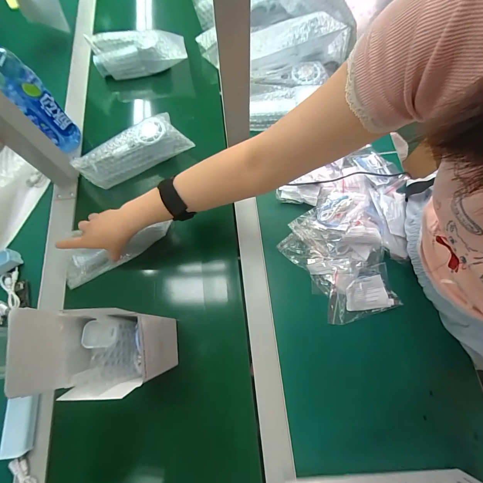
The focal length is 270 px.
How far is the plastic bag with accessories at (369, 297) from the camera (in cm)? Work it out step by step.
Edges: (328, 322), (399, 298)
Actual span ≈ 12.3 cm
Apparent span = √((399 − 328)² + (322 − 298)²) = 75 px
Distance = focal length × actual span / apparent span = 270 × 12.3 / 75 = 44.3 cm
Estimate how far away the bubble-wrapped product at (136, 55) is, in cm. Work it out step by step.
Edges: (92, 58), (186, 50)
Actual span ≈ 20.5 cm
Apparent span = √((186 − 92)² + (58 − 50)²) = 94 px
Distance = focal length × actual span / apparent span = 270 × 20.5 / 94 = 58.9 cm
